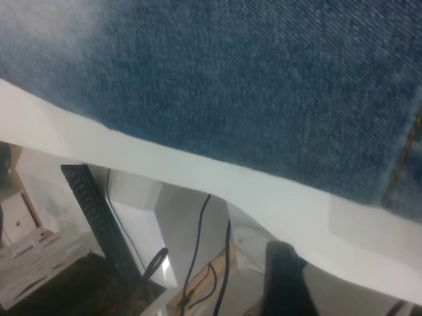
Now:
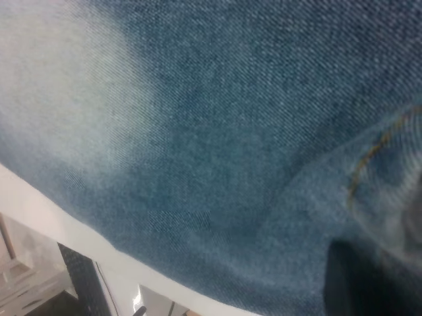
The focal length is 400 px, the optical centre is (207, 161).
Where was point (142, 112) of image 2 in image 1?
out of view
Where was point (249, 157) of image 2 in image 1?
out of view
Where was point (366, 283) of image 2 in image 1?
on the gripper
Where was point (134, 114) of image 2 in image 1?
out of view
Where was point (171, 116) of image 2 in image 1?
out of view
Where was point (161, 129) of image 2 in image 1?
out of view
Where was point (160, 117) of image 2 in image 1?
out of view
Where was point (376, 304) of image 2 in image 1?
on the gripper
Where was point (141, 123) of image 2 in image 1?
out of view
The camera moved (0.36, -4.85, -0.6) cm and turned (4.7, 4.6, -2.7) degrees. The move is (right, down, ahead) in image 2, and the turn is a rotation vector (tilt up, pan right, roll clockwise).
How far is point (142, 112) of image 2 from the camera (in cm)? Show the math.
In image 1: out of view, so can't triangulate
Depth by eye ≈ 12.7 cm
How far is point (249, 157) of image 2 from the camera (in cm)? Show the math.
In image 1: out of view, so can't triangulate
Depth by eye ≈ 11.1 cm
